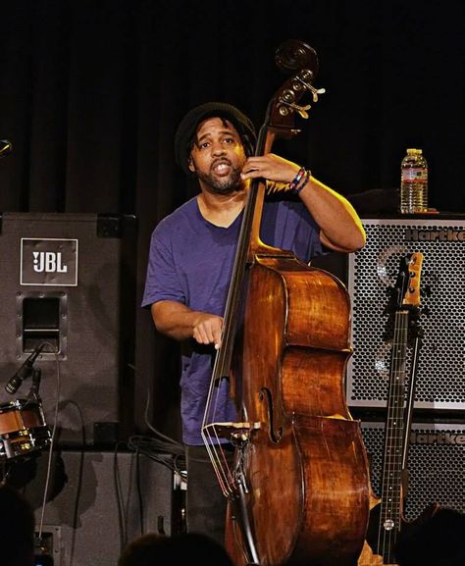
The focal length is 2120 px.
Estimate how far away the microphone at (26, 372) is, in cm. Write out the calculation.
Edges: (43, 344), (6, 391)
True size across the view ≈ 20.4 cm
Size in pixels = √((43 − 6)² + (391 − 344)²) = 60 px
Distance from the camera = focal length × true size ÷ size in pixels = 2120 × 20.4 ÷ 60 = 720.8 cm
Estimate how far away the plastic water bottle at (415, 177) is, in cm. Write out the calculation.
Edges: (414, 148), (413, 214)
True size across the view ≈ 23.8 cm
Size in pixels = √((414 − 413)² + (214 − 148)²) = 66 px
Distance from the camera = focal length × true size ÷ size in pixels = 2120 × 23.8 ÷ 66 = 764.5 cm
